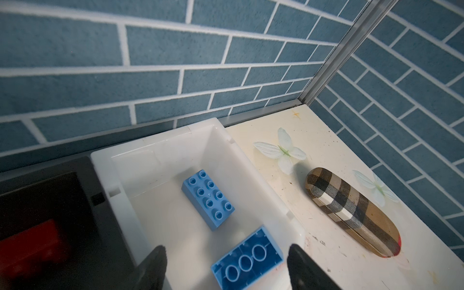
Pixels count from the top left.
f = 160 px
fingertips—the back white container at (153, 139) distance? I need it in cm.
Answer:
About 10.3cm
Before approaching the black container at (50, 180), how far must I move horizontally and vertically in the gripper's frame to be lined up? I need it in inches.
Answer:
4.4in to the left, 1.1in up
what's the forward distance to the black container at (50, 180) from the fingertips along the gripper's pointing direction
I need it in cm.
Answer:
About 2.3cm
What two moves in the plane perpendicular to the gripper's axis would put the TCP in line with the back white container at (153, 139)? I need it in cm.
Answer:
6.5cm to the left, 3.5cm up
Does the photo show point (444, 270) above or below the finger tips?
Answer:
Below
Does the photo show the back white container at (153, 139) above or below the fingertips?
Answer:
Above
